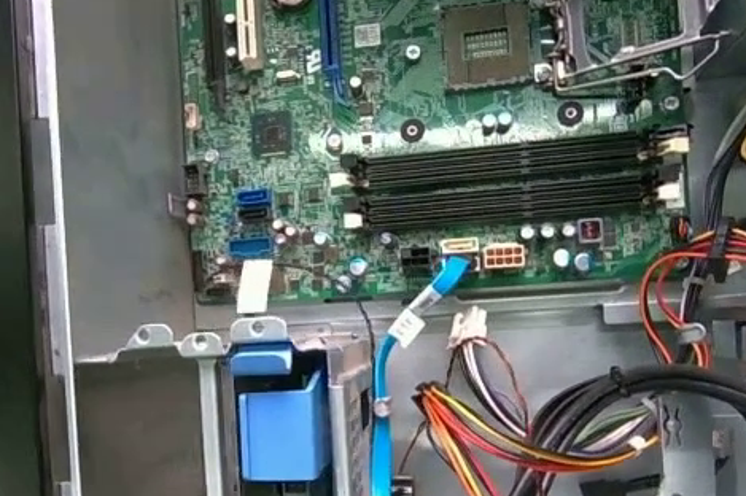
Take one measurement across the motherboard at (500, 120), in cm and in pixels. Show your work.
Physical span ~ 24.3 cm
Edge pixels: (183, 120), (684, 120)
Apparent span = 684 - 183 = 501 px
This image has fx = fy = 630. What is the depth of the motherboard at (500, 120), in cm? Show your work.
Distance = focal length * physical span / apparent span = 630 * 24.3 / 501 = 30.6 cm
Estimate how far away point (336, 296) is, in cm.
32.0
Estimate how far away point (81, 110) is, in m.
0.246
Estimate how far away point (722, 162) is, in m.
0.273
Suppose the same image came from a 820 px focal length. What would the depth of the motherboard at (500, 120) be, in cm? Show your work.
Distance = focal length * physical span / apparent span = 820 * 24.3 / 501 = 39.8 cm
